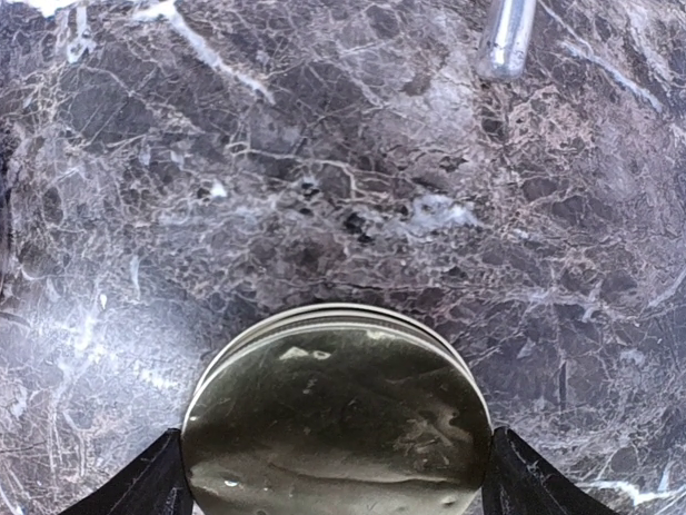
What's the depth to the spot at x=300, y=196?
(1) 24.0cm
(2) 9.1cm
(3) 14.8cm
(2)
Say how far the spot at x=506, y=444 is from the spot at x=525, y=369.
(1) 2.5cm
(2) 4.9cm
(1)
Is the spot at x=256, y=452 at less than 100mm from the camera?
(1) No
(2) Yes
(2)
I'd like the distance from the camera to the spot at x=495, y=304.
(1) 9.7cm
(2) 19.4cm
(1)
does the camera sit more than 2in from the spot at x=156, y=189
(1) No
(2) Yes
(2)
